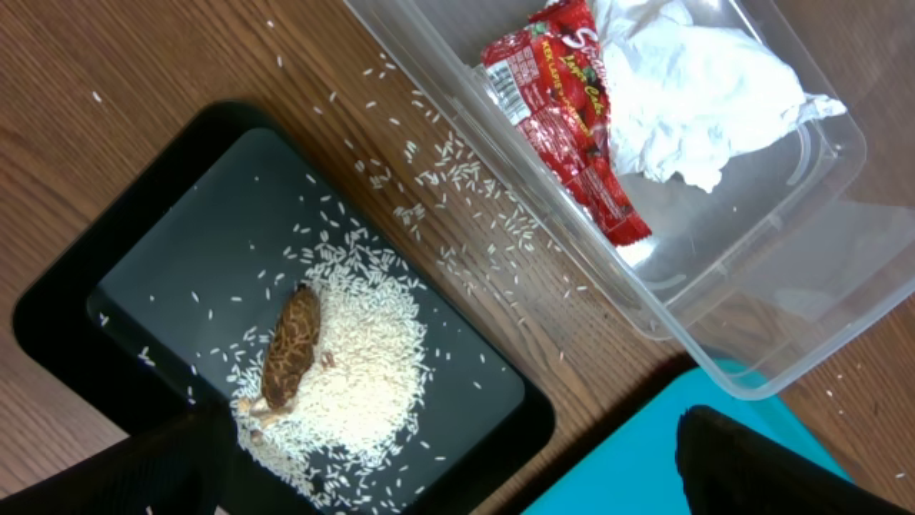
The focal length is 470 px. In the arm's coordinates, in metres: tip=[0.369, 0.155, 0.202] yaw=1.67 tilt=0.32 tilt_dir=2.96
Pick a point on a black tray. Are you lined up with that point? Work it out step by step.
Black tray: pixel (192, 231)
Where the gripper would land: (428, 264)
Offset right in the picture ≈ -0.144 m
Offset up in the picture ≈ 0.021 m
Picture right, in the arm's axes = (cos(yaw), sin(yaw)) = (cos(1.67), sin(1.67)) = (-0.099, 0.995)
Picture up, in the arm's axes = (-sin(yaw), cos(yaw)) = (-0.995, -0.099)
Move = offset right * picture right + offset up * picture up = -0.144 * (-0.099, 0.995) + 0.021 * (-0.995, -0.099) = (-0.007, -0.145) m
Target = tip + move = (0.369, 0.155) + (-0.007, -0.145) = (0.362, 0.010) m
Distance to move = sqrt((-0.007)^2 + (-0.145)^2) = 0.145 m
Lined up (within 0.02 m)? 0.145 >= 0.02, so no
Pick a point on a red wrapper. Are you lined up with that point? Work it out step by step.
Red wrapper: pixel (541, 62)
Where the gripper would land: (428, 264)
Offset right in the picture ≈ 0.058 m
Offset up in the picture ≈ 0.115 m
Picture right, in the arm's axes = (cos(yaw), sin(yaw)) = (cos(1.67), sin(1.67)) = (-0.099, 0.995)
Picture up, in the arm's axes = (-sin(yaw), cos(yaw)) = (-0.995, -0.099)
Move = offset right * picture right + offset up * picture up = 0.058 * (-0.099, 0.995) + 0.115 * (-0.995, -0.099) = (-0.120, 0.046) m
Target = tip + move = (0.369, 0.155) + (-0.120, 0.046) = (0.249, 0.201) m
Distance to move = sqrt((-0.120)^2 + 0.046^2) = 0.129 m
Lined up (within 0.02 m)? 0.129 >= 0.02, so no
